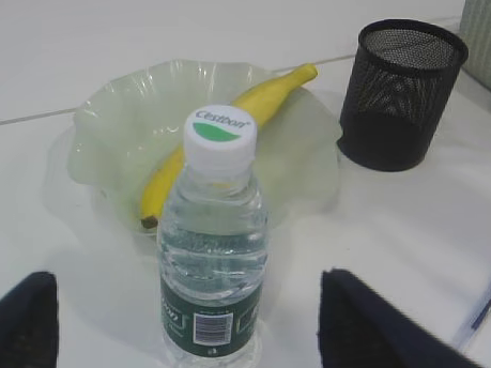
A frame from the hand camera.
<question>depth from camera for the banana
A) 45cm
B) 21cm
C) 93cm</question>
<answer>A</answer>
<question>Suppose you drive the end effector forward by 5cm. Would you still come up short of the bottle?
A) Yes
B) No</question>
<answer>A</answer>
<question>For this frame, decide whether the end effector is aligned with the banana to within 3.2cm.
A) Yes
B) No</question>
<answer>B</answer>
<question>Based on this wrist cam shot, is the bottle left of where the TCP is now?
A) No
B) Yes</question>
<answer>A</answer>
